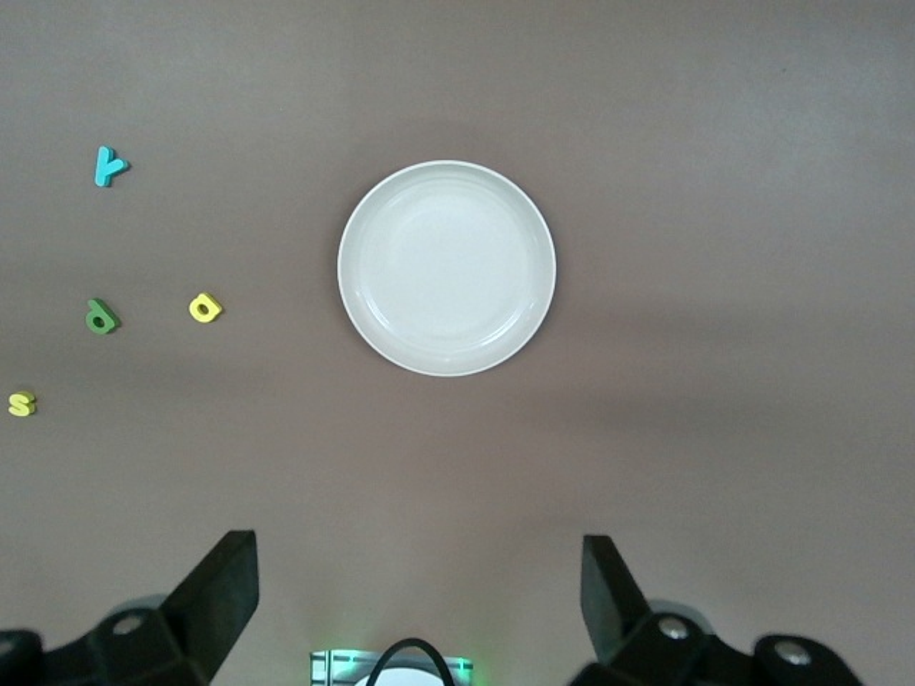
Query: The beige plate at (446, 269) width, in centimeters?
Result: 19.9
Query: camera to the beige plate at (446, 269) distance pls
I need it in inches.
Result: 20.6
